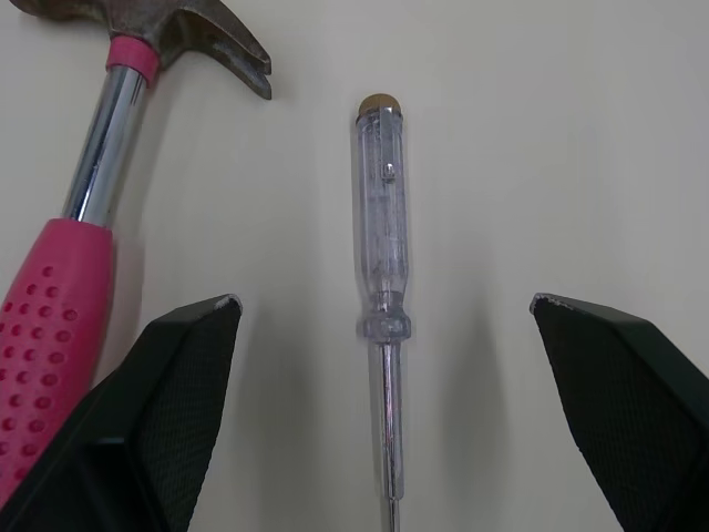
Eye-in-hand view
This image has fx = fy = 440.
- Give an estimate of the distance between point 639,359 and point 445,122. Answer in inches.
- 3.7 in or so.
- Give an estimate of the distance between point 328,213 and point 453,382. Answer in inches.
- 2.3 in or so.
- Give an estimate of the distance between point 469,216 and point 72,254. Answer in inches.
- 4.2 in or so.
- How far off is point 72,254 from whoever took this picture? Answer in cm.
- Depth: 10.1 cm.
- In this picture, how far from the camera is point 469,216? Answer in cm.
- About 13.1 cm from the camera.
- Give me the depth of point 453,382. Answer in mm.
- I'd estimate 119 mm.
